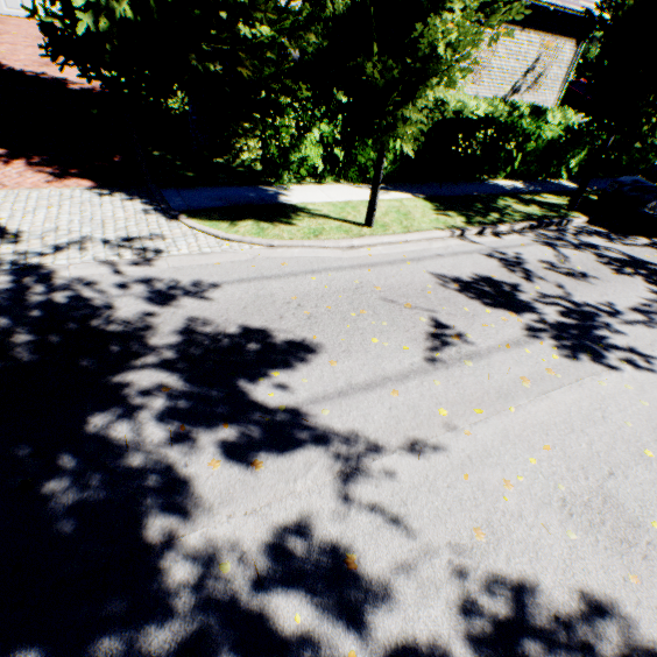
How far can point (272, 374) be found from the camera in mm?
4536

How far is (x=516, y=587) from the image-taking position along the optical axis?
2972 millimetres

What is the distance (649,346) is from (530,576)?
4972 mm

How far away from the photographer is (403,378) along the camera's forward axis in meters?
4.76

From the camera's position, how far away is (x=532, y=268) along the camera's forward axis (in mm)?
7827

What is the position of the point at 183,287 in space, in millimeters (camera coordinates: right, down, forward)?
(-2194, -620, 5743)

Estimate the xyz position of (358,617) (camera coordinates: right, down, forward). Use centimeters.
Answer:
(22, 216, 270)

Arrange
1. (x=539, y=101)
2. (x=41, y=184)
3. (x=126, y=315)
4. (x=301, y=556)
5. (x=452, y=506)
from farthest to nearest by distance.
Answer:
(x=539, y=101) > (x=41, y=184) > (x=126, y=315) > (x=452, y=506) > (x=301, y=556)

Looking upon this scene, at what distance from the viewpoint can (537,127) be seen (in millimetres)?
11827

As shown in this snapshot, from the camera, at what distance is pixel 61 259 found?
5.91 m

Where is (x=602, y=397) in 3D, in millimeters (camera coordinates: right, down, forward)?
(3701, 938, 4893)

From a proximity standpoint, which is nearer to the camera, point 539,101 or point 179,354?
point 179,354

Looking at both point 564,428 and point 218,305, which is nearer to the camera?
point 564,428

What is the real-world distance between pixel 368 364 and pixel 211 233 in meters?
4.16

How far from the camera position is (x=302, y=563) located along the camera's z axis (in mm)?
2948

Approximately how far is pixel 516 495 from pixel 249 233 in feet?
19.9

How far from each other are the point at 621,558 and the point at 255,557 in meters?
3.28

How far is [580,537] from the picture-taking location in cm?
336

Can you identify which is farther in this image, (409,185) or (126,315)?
(409,185)

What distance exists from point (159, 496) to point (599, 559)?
156 inches

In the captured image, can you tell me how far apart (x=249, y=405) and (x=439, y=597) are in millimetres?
2505

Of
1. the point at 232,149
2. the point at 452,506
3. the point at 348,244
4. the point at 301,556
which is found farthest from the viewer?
the point at 232,149

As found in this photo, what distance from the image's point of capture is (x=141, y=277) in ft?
19.0
